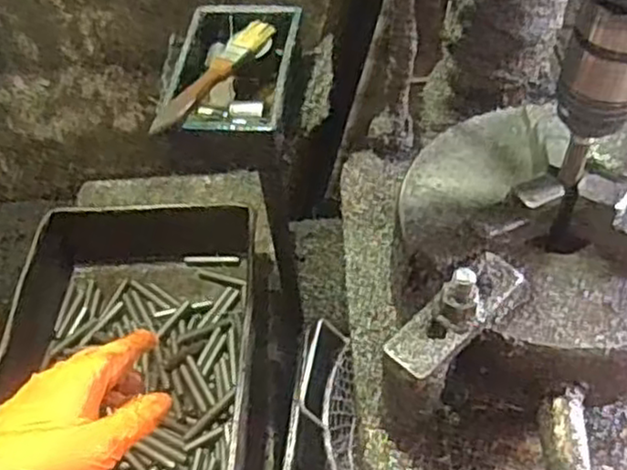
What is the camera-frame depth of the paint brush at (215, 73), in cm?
58.9
